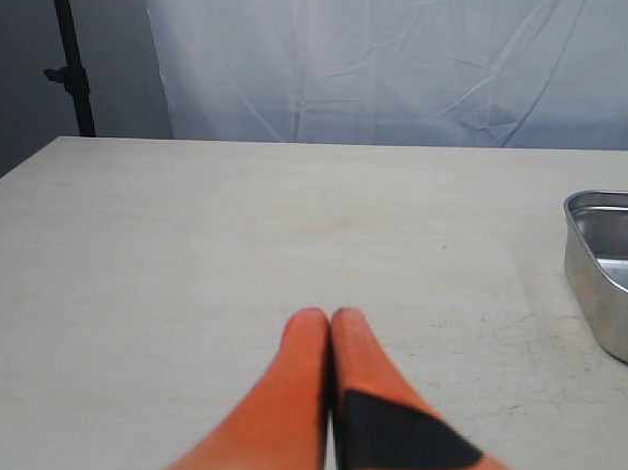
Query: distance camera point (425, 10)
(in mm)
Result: approx. 670 mm
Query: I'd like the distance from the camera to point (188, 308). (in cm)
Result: approx. 43.0 cm
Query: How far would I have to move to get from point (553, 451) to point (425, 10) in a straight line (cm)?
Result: approx. 54.2 cm
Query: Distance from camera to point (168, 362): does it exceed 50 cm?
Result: no
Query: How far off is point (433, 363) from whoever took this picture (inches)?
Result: approx. 14.8 in
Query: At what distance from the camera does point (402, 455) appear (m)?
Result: approx. 0.067 m
